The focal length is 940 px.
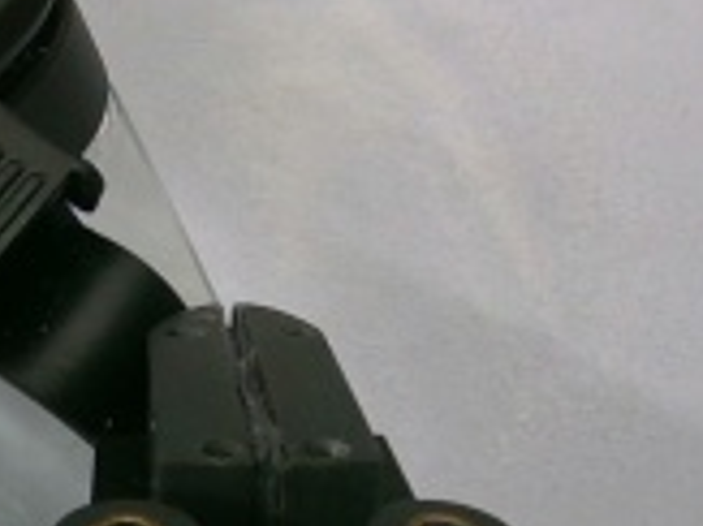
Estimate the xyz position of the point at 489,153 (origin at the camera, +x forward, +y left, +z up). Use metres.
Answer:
(0.191, -0.025, 0.021)

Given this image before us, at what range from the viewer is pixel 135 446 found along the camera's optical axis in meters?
0.083

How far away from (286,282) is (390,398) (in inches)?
1.28

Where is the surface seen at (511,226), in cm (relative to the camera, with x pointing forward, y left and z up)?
(18.0, -2.8, 0.6)

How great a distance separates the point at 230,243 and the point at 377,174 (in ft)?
0.105

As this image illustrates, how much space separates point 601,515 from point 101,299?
9.7 centimetres

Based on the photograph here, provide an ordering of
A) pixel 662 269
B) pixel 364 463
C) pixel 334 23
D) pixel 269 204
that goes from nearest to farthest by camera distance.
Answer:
pixel 364 463, pixel 662 269, pixel 269 204, pixel 334 23

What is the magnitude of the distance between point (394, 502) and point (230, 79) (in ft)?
0.496

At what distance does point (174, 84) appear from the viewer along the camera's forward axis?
0.716ft

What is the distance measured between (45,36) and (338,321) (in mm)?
82

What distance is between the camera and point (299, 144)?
0.659 ft

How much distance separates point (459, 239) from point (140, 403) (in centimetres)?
10.6

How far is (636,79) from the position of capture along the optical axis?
19.5 centimetres

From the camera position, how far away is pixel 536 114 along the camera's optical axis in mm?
194

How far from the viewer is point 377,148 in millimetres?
196

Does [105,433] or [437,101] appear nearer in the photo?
[105,433]

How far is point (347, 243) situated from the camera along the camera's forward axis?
0.184 metres

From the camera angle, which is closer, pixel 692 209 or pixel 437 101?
pixel 692 209

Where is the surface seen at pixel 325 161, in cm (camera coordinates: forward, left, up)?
(19.6, 0.6, 2.1)

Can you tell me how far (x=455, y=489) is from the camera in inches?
6.05

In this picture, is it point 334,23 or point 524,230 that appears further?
point 334,23

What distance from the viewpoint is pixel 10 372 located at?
0.085 meters

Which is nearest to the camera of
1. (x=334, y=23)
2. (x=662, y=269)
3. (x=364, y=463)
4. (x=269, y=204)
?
(x=364, y=463)
